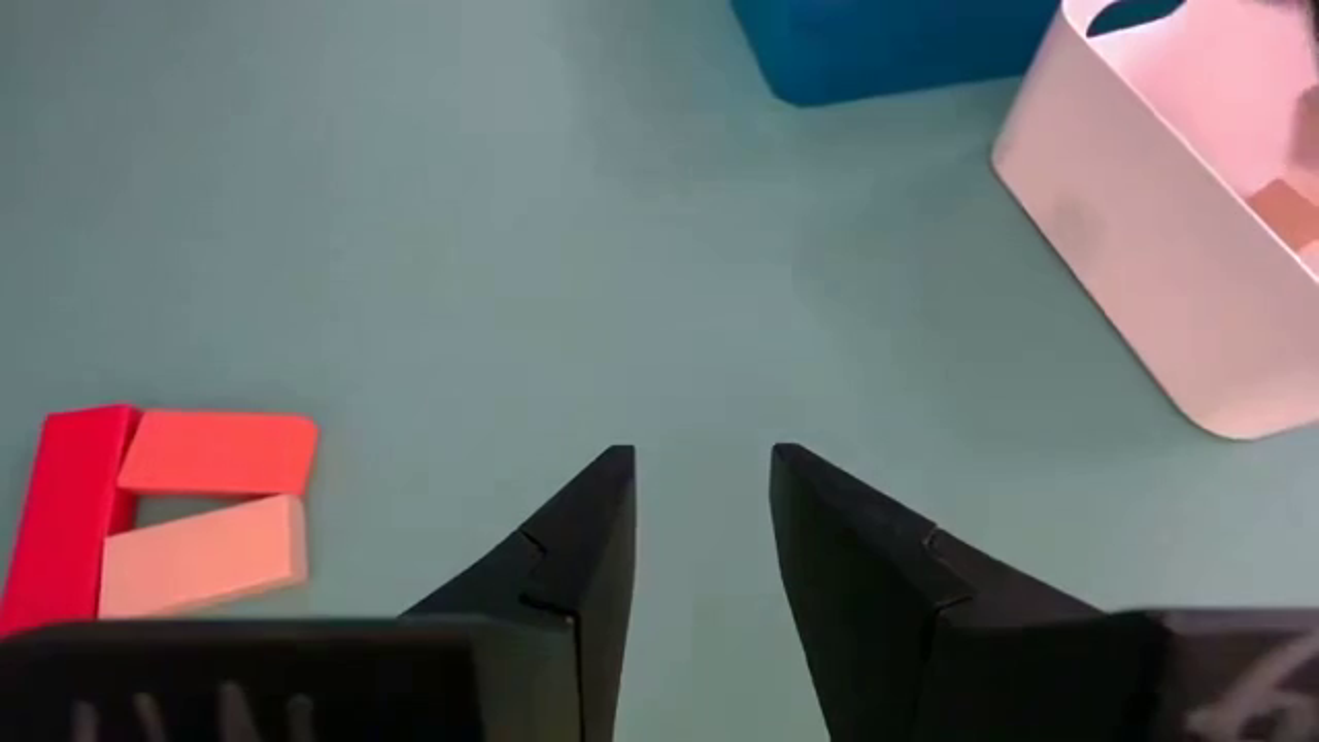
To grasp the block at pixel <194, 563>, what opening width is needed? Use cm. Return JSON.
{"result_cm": 3.1}
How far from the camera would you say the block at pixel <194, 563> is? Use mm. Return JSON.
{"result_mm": 228}
